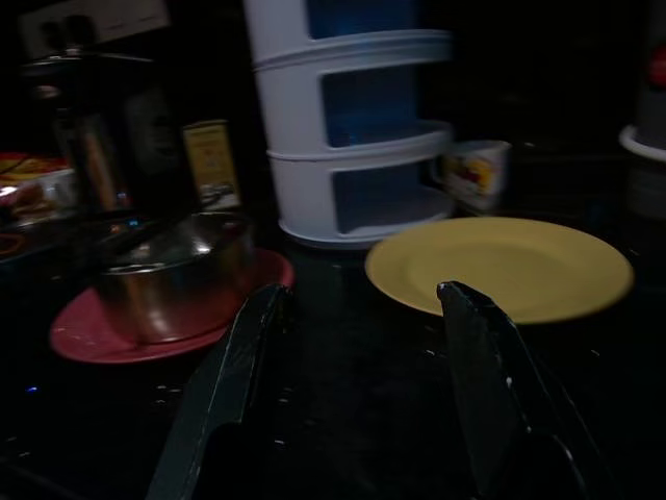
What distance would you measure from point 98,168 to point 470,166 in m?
0.49

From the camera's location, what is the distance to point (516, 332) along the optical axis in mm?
82

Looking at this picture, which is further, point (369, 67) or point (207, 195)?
point (207, 195)

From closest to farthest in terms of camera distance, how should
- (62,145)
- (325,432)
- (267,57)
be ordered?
(325,432)
(267,57)
(62,145)

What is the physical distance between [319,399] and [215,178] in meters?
0.49

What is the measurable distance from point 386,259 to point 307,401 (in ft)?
0.60

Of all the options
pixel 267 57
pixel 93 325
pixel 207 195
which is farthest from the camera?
pixel 207 195

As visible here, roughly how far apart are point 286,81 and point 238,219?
151 mm

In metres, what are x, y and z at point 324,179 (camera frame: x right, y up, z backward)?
(-0.014, 0.071, -0.457)

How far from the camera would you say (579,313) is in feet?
0.92

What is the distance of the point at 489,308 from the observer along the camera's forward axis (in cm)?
8.9

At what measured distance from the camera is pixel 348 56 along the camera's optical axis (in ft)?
1.36

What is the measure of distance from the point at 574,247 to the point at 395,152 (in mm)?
195

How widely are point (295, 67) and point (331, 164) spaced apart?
0.10 m

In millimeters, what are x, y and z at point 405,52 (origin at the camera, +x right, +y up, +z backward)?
(68, 191, -422)

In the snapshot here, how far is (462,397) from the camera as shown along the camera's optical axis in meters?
0.09

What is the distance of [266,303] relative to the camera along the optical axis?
3.59 inches

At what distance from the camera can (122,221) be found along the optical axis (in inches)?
23.55

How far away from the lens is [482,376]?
0.08 metres

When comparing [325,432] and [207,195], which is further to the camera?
[207,195]

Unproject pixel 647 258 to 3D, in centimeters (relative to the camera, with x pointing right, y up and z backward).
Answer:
(28.1, -1.2, -38.3)

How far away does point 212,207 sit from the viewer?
68.8cm

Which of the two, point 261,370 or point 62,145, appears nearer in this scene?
point 261,370
